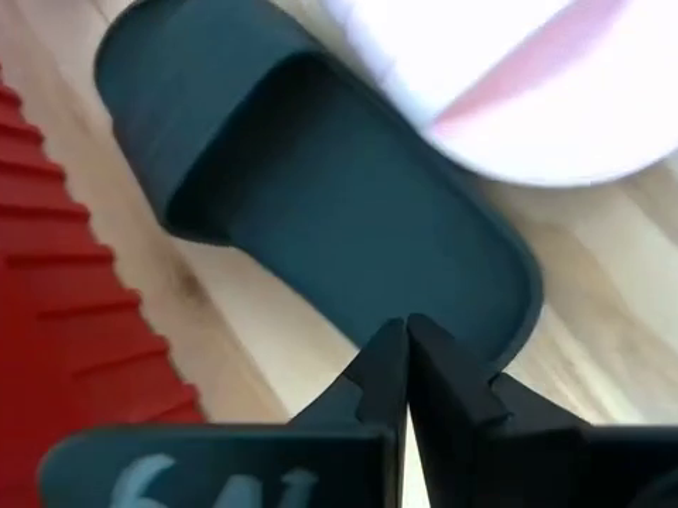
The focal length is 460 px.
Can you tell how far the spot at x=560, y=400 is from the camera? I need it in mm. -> 175 millimetres.
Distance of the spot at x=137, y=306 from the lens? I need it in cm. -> 26.1 centimetres.
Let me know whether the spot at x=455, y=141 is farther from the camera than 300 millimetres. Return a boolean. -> False
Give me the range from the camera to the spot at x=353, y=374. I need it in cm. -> 7.3 centimetres.
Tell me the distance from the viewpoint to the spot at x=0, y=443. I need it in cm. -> 16.2 centimetres.
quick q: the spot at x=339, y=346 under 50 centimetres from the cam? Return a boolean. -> True
